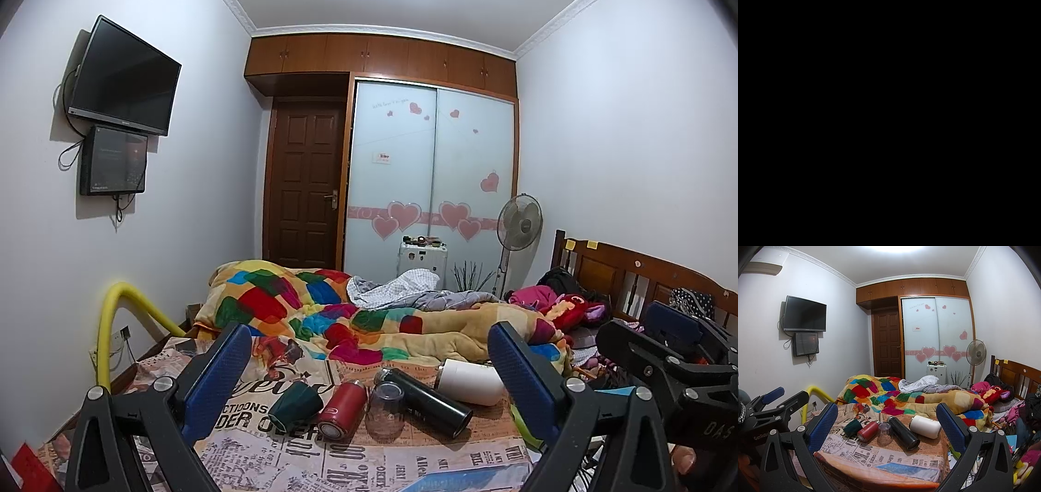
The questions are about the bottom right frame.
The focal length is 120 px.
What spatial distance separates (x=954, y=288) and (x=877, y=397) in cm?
252.2

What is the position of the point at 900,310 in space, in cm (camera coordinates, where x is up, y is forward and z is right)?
(122.3, 211.2, 29.8)

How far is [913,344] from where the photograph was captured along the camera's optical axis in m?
2.246

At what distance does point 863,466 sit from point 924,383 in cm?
96.7

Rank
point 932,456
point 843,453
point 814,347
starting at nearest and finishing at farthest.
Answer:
point 932,456 < point 843,453 < point 814,347

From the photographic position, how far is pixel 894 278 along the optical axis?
6.367ft

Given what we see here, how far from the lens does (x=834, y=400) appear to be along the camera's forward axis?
1663 millimetres

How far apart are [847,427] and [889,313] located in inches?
116.41

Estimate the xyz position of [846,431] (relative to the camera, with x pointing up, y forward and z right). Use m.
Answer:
(-0.284, 0.475, -0.184)

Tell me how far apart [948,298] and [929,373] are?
1.605m

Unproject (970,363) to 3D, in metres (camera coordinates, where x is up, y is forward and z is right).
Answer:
(0.117, 1.530, 1.373)

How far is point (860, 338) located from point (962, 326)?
89.73 inches

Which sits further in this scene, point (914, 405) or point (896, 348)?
point (896, 348)

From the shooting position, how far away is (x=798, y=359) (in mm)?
1155

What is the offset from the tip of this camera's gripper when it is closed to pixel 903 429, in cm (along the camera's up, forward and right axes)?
(-21.0, 32.1, 7.2)

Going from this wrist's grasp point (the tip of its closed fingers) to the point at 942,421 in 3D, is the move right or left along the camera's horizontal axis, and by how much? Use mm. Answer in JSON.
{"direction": "right", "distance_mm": 53}

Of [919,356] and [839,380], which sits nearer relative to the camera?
[839,380]

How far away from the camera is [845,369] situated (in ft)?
7.137

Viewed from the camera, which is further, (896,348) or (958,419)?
(896,348)

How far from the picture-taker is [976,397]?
0.670 m

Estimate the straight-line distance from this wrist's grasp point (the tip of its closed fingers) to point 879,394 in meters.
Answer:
1.048

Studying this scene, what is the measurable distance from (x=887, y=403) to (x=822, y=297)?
1.808 metres

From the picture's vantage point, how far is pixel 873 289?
2167 millimetres

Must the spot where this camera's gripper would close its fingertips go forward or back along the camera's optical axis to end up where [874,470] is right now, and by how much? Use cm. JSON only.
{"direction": "forward", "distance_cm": 17.6}

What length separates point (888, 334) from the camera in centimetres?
294.5

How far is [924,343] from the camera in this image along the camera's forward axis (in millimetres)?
2174

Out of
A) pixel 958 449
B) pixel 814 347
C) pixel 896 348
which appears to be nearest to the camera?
pixel 958 449
